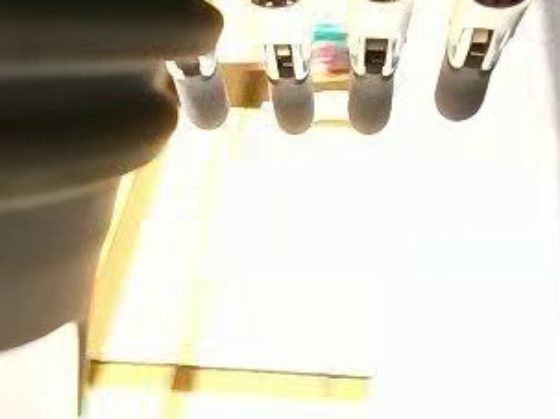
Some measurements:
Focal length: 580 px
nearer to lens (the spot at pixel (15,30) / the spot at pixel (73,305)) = spot at pixel (15,30)
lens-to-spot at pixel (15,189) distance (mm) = 62
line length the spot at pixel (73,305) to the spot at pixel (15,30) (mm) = 36
